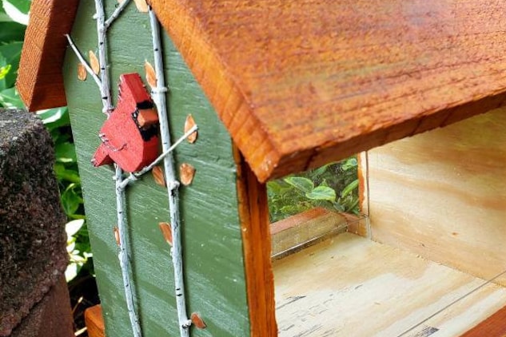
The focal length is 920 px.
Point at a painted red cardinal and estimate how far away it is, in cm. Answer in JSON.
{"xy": [129, 128], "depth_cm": 38.3}
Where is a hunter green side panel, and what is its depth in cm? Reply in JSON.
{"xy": [153, 250], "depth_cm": 41.2}
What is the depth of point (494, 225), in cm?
52.4
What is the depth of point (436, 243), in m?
0.566
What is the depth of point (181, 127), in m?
0.364
